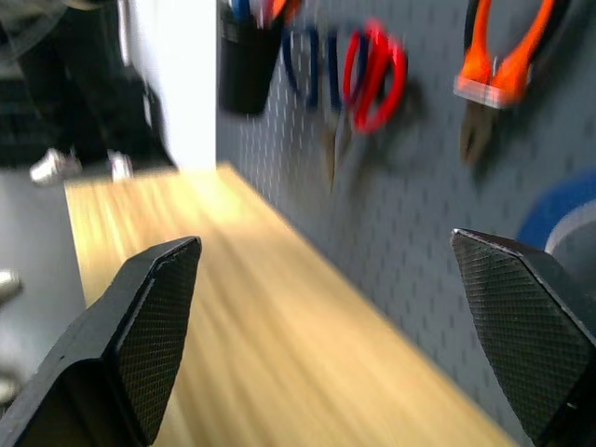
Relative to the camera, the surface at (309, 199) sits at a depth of 52.1 cm.
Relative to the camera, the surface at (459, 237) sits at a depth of 10.2 cm.
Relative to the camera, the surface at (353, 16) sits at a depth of 35.8 cm.
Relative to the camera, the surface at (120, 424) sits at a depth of 6.4 cm.
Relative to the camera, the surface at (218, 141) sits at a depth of 78.1 cm.
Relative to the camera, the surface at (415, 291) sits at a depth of 38.4 cm.
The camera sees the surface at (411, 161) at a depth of 33.7 cm.
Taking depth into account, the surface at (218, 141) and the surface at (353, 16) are 47.8 cm apart.
